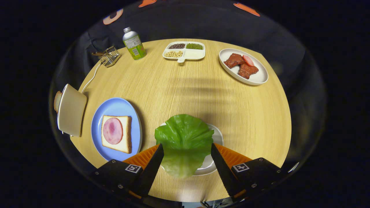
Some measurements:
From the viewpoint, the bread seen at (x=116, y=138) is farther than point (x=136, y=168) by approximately twelve centimetres.
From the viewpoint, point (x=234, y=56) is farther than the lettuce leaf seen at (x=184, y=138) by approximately twelve centimetres.
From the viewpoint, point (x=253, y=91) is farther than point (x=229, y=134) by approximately four centimetres.
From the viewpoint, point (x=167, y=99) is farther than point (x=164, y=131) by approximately eight centimetres.
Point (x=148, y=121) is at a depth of twenty-three centimetres.
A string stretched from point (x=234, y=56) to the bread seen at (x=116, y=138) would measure forty-eight centimetres.
